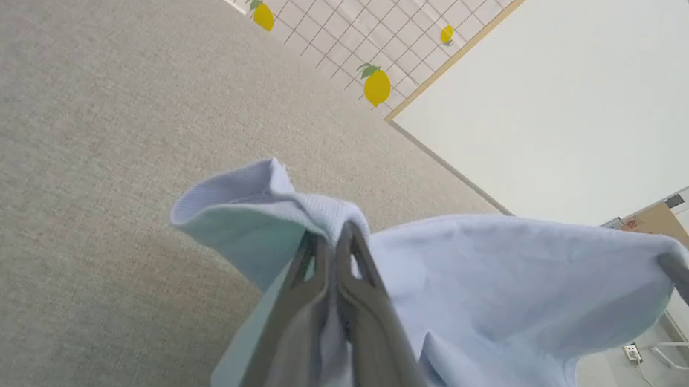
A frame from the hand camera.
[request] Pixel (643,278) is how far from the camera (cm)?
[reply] ~30.1 centimeters
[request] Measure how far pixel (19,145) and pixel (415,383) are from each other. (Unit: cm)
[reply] ~22.5 centimeters
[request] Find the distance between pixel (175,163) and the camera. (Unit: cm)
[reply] ~23.2 centimeters
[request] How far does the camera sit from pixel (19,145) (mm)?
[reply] ~177 millimeters
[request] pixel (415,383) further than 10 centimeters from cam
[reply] no
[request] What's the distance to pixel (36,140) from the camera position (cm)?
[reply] ~18.4 centimeters
